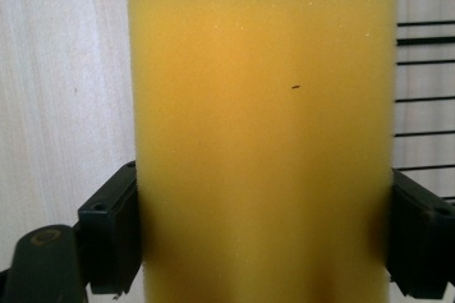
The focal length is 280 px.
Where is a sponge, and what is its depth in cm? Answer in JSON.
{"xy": [263, 146], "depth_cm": 6.0}
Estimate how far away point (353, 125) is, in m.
0.061
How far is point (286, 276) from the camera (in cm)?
6.4
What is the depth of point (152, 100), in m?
0.063
